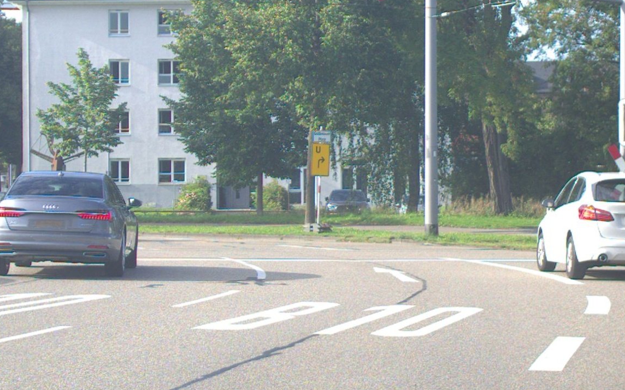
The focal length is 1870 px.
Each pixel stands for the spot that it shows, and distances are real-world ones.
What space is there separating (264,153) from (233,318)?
47.5 meters

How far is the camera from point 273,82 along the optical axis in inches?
2235

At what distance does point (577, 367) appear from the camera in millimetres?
14583

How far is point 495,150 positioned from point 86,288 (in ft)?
163

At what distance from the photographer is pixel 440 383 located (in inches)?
516

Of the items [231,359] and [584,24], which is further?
[584,24]

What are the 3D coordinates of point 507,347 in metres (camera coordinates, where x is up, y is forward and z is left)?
(-1.31, 16.13, -1.67)

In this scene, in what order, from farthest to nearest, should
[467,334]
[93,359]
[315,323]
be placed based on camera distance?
[315,323], [467,334], [93,359]

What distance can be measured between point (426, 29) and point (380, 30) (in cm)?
356

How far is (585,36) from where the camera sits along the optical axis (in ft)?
220

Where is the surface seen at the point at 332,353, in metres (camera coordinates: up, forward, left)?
(-1.30, 15.47, -0.16)

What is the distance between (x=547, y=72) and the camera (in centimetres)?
5904

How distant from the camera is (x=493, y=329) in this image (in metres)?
18.0

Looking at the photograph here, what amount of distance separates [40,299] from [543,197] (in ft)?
166

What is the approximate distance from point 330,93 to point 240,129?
1234cm

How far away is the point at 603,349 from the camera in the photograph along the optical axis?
16.0 meters

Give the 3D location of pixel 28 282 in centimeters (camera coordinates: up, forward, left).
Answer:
(-115, 2465, 376)

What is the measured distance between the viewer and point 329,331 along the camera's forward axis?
17.5 metres

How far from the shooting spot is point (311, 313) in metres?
19.6

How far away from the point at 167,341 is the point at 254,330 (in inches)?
50.3

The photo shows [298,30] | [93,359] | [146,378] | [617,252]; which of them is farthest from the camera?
[298,30]

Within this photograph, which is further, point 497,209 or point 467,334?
point 497,209

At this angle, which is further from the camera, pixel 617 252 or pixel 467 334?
pixel 617 252
